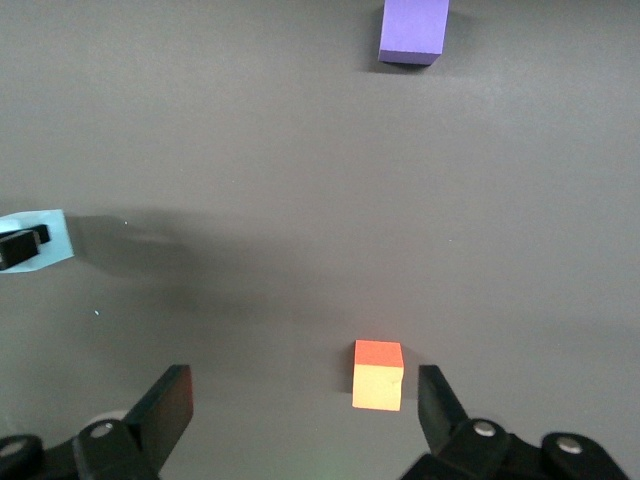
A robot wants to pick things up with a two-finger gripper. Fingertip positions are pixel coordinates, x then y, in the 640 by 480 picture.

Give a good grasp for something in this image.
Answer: [[346, 371], [407, 376]]

